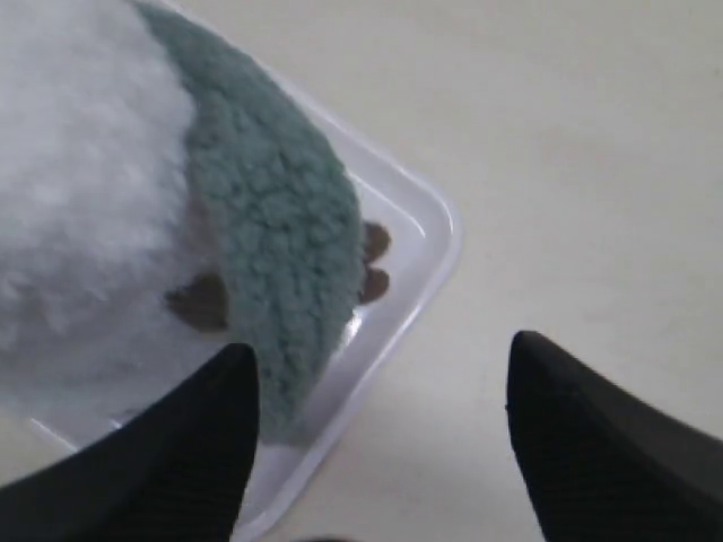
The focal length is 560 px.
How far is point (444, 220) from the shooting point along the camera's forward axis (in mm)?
280

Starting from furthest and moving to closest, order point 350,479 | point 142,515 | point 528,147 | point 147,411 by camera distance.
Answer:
1. point 528,147
2. point 350,479
3. point 147,411
4. point 142,515

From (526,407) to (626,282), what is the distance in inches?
8.17

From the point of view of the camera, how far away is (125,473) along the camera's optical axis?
2.69 inches

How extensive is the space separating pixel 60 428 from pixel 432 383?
6.47 inches

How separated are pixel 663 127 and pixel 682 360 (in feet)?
0.41

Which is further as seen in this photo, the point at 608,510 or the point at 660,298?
the point at 660,298

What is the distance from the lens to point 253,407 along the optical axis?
0.378 feet

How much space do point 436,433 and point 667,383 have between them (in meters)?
0.12

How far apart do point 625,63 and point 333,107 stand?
165mm

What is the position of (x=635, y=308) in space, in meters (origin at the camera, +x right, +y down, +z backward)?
(0.139, 0.030, -0.284)

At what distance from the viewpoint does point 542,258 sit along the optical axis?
0.28m

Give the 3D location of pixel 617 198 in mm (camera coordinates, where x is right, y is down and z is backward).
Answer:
(135, -27, -294)

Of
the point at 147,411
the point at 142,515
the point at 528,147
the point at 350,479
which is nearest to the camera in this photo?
the point at 142,515

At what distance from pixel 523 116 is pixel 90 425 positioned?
0.839ft

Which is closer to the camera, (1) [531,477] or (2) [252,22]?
(1) [531,477]

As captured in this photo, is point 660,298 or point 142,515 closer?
point 142,515

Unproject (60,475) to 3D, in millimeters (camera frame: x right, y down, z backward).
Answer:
(-37, 28, -68)

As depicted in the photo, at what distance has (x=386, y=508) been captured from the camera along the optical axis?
252 millimetres

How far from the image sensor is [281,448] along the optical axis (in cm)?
25.1

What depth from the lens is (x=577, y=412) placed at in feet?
0.28

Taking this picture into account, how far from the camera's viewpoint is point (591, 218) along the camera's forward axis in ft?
0.95

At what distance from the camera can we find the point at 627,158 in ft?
0.98
